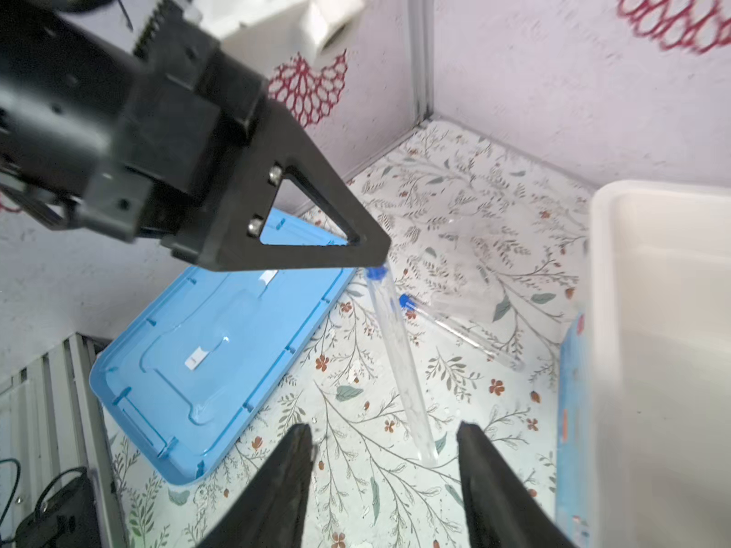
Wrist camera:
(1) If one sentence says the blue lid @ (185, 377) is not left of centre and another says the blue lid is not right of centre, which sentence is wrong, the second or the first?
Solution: The first
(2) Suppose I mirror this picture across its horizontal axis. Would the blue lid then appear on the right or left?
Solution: Left
